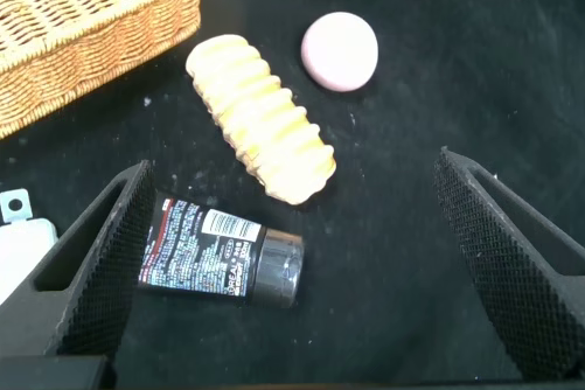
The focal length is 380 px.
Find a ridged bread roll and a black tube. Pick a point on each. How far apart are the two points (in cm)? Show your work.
Ridged bread roll: at (285, 157), depth ≈ 27.0 cm
Black tube: at (215, 253), depth ≈ 23.4 cm
Offset in the image plane ≈ 7.7 cm
Depth offset = 27.0 - 23.4 = 3.6 cm
Distance = √(offset in the image plane² + depth offset²) = √(7.7² + 3.6²) = 8.5 cm
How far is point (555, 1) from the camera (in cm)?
48.0
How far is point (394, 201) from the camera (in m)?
0.320
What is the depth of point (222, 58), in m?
0.285
